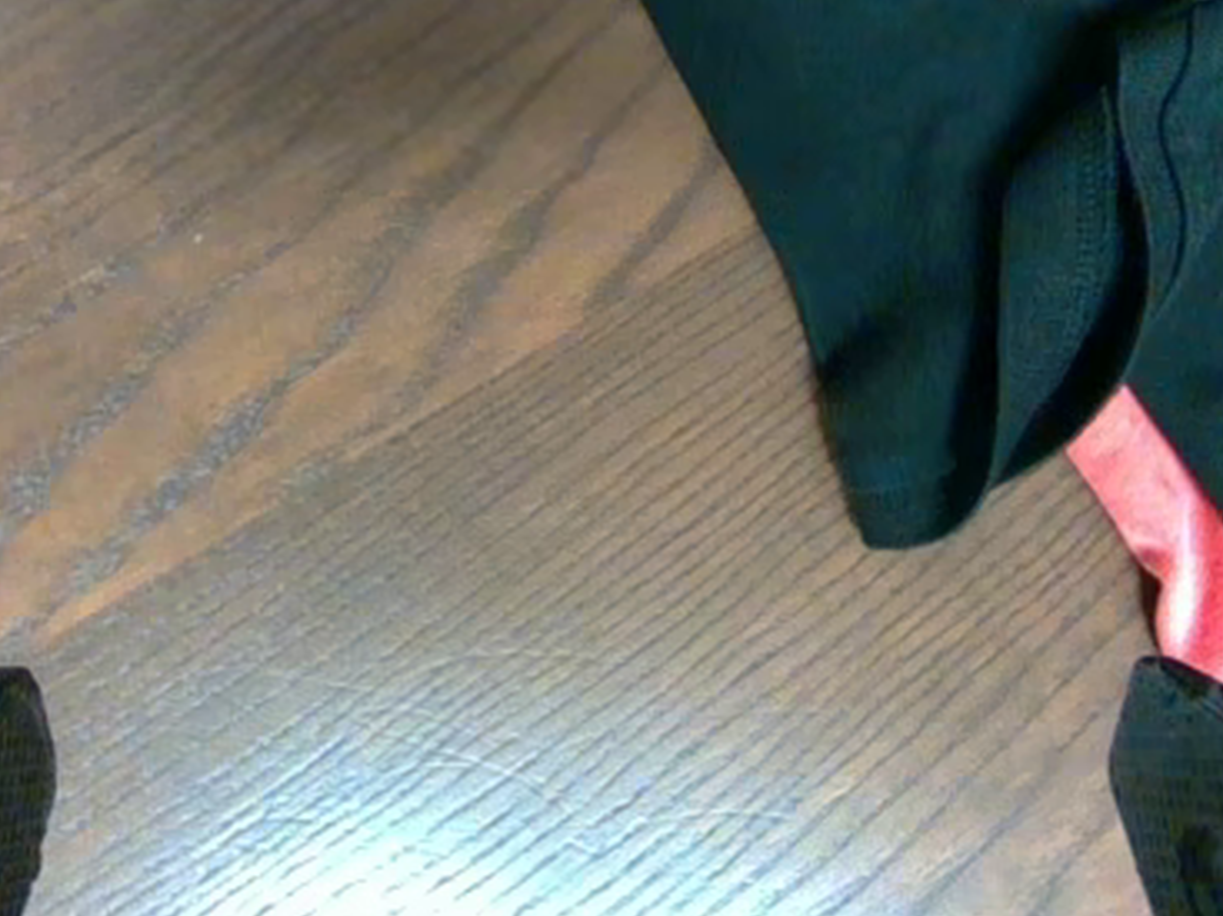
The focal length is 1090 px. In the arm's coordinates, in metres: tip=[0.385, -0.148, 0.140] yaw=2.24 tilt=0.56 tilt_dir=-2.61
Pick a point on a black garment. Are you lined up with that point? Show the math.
Black garment: pixel (1158, 41)
Going straight down, the gripper lands at: (517, 596)
Offset right in the picture ≈ 0.137 m
Offset up in the picture ≈ 0.122 m
Picture right, in the arm's axes = (cos(yaw), sin(yaw)) = (cos(2.24), sin(2.24)) = (-0.620, 0.784)
Picture up, in the arm's axes = (-sin(yaw), cos(yaw)) = (-0.784, -0.620)
Move = offset right × picture right + offset up × picture up = 0.137 × (-0.620, 0.784) + 0.122 × (-0.784, -0.620) = (-0.181, 0.032) m
New position = tip + move = (0.385, -0.148) + (-0.181, 0.032) = (0.204, -0.116) m
Length of the move = √((-0.181)² + 0.032²) = 0.184 m
Lined up (within 0.02 m)? 0.184 ≥ 0.02, so no
